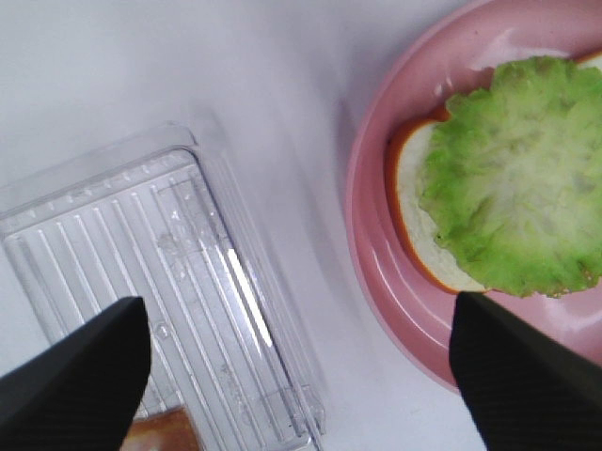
Answer this for the image: the plate at column 375, row 236 closer to the camera than pixel column 53, row 407?
Options: Yes | No

No

The lettuce at column 512, row 197 is how far from the camera?
Options: 6 centimeters | 3 centimeters | 12 centimeters | 23 centimeters

23 centimeters

How far into the scene is pixel column 188, row 265, counting from the camera?
Options: 7 centimeters | 4 centimeters | 26 centimeters | 13 centimeters

26 centimeters

Guess how far pixel column 517, row 126 is from the lens.
Options: 38 centimeters | 13 centimeters | 22 centimeters

22 centimeters

